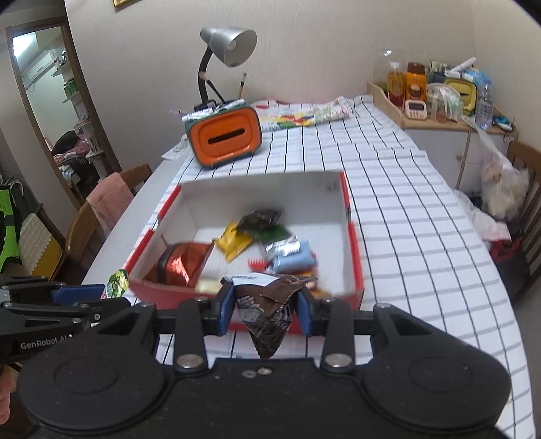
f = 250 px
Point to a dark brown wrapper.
(266,312)
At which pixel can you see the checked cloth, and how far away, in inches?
(405,216), 16.3 in
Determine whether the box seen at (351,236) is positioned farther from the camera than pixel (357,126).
No.
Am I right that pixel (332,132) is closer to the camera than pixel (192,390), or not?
No.
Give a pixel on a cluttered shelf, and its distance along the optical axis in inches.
(436,94), 24.1 in
